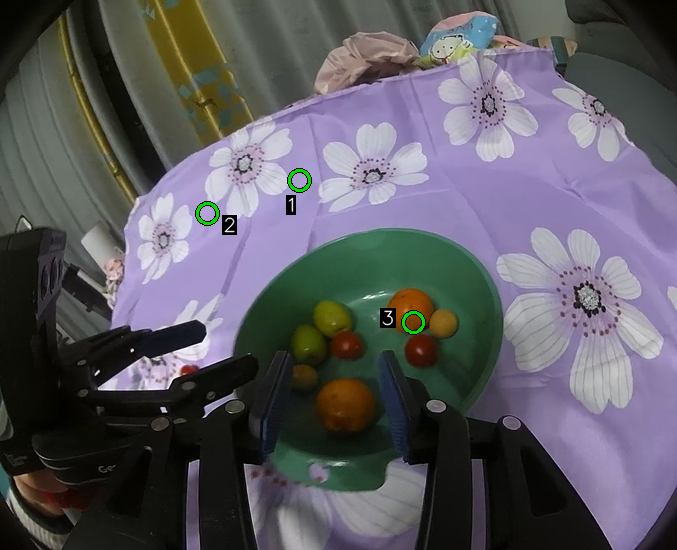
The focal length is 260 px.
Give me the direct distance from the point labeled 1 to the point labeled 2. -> 10.0 inches
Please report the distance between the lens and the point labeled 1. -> 21.3 inches
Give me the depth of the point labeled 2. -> 22.9 inches
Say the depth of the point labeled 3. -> 8.7 inches
